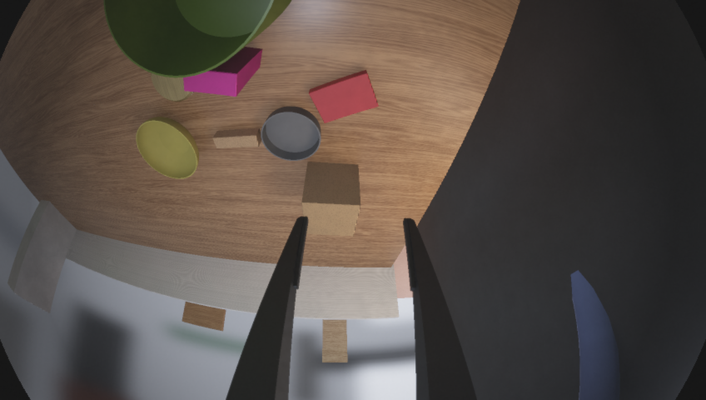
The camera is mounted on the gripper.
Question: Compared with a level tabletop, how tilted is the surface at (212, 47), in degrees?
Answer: 87

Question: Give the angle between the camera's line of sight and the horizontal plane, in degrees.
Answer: 38

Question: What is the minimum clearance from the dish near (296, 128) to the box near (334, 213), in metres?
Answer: 0.023

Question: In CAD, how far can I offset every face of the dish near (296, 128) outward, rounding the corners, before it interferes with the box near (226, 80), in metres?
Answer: 0.071

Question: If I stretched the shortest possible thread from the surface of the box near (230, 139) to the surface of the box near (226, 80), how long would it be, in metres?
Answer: 0.106

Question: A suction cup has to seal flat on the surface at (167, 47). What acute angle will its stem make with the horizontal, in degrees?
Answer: 2

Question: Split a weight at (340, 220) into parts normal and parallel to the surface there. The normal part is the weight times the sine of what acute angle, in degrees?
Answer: 90

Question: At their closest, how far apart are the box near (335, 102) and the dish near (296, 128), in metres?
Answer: 0.011

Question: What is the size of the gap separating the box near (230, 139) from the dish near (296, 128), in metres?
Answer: 0.007

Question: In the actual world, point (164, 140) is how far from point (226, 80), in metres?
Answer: 0.275

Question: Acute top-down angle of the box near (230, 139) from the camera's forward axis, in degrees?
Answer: 85

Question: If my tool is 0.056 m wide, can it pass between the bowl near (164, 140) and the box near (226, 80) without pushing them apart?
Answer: yes

